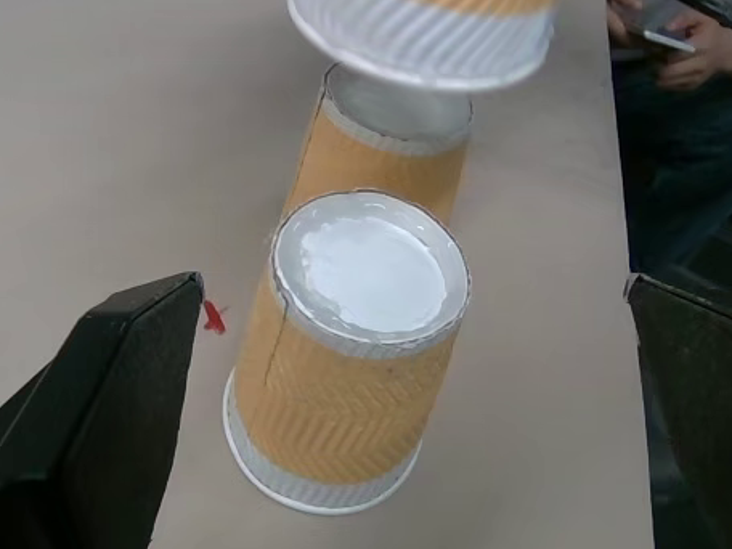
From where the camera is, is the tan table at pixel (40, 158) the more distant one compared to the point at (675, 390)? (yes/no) Yes.
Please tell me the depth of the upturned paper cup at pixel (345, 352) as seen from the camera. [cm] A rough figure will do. 15 cm.
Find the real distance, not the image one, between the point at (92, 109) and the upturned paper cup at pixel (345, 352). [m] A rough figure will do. 0.21 m.
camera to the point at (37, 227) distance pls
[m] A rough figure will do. 0.24 m.
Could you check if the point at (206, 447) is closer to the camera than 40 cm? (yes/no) Yes.
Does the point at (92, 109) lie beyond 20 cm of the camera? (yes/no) Yes.
